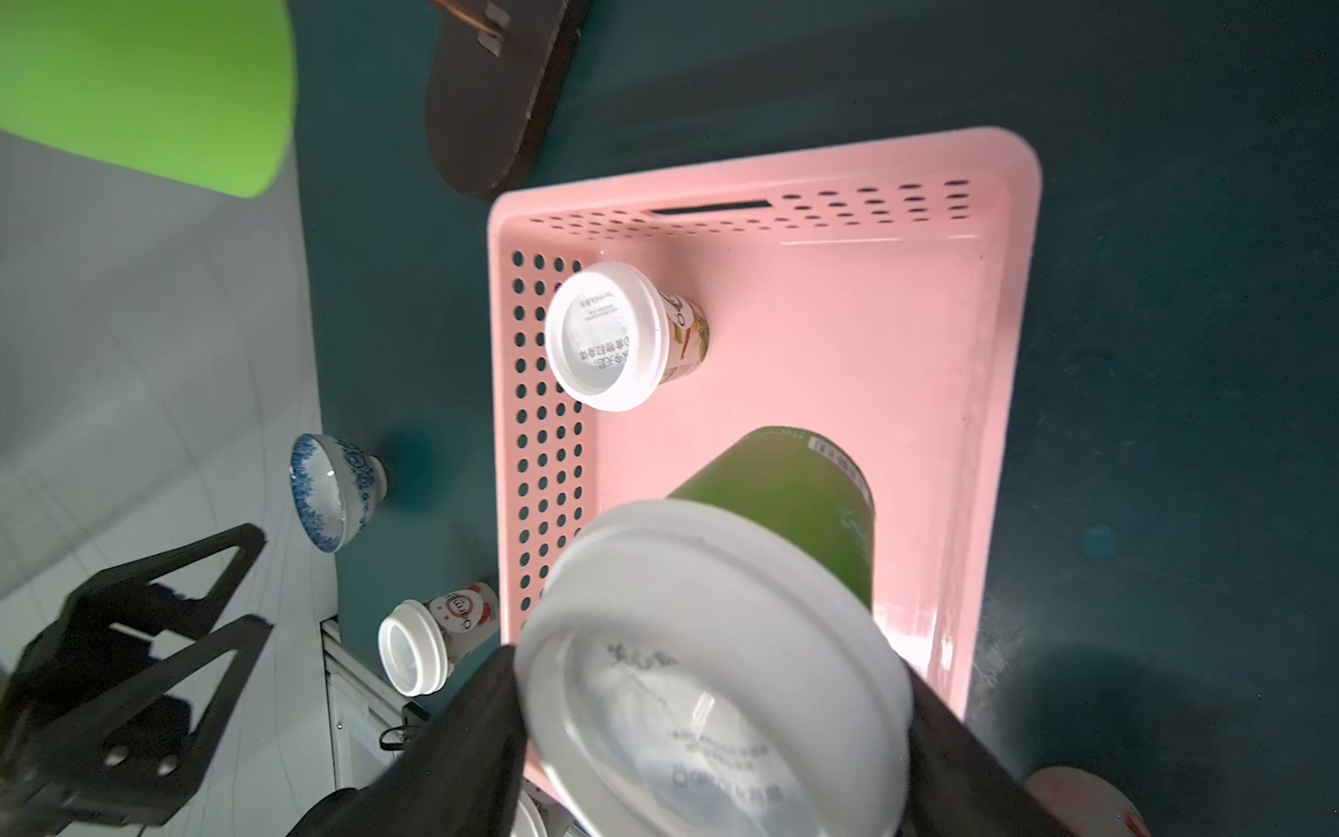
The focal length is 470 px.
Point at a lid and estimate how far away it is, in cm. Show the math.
Position in the image: (694, 730)
Opposite edges: (516, 668), (904, 668)
Size in pixels = 904 − 516 = 388 px
Actual size ≈ 6.6 cm
Depth = focal length × actual size ÷ size in pixels = 470 × 6.6 ÷ 388 = 8.0 cm
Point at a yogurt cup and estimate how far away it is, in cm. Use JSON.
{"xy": [429, 635], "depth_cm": 38.3}
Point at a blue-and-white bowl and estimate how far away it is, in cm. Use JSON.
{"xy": [337, 478], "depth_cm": 45.9}
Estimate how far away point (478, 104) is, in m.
0.36
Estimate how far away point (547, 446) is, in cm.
30.8
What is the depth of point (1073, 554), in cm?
21.5
